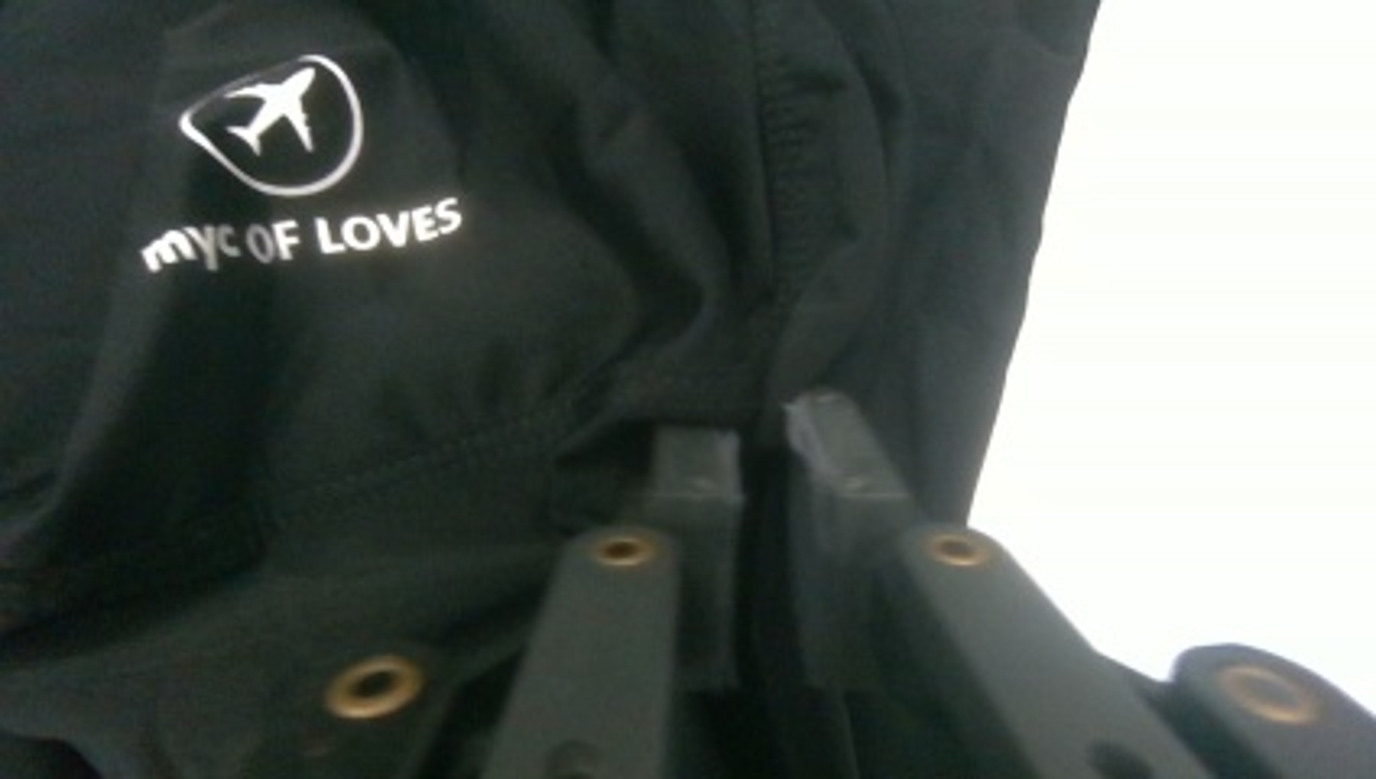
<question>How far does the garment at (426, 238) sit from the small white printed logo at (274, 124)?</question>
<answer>3.8 cm</answer>
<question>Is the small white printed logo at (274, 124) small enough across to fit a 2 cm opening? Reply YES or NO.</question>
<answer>NO</answer>
